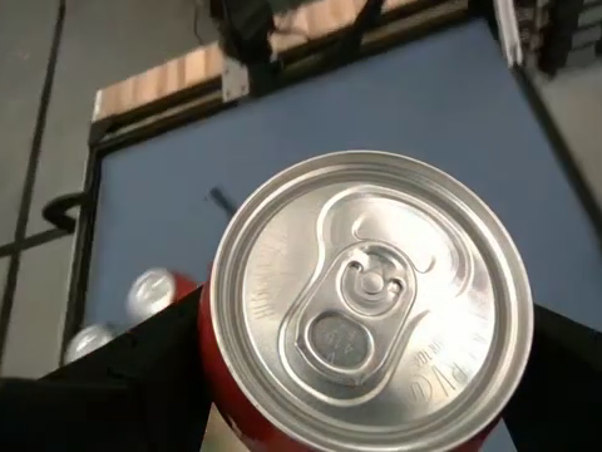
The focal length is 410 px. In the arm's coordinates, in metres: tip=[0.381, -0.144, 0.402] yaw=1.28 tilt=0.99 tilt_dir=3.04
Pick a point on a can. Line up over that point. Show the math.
Can: at (370, 301)
Where the gripper would land: (348, 300)
Offset right in the picture ≈ 0.011 m
Offset up in the picture ≈ -0.018 m
Picture right, in the arm's axes = (cos(yaw), sin(yaw)) = (cos(1.28), sin(1.28)) = (0.287, 0.958)
Picture up, in the arm's axes = (-sin(yaw), cos(yaw)) = (-0.958, 0.287)
Move = offset right × picture right + offset up × picture up = 0.011 × (0.287, 0.958) + (-0.018) × (-0.958, 0.287) = (0.020, 0.005) m
New position = tip + move = (0.381, -0.144) + (0.020, 0.005) = (0.401, -0.139) m
Distance to move = √(0.020² + 0.005²) = 0.021 m
Lined up before the move (within 0.02 m)? 0.021 ≥ 0.02, so no
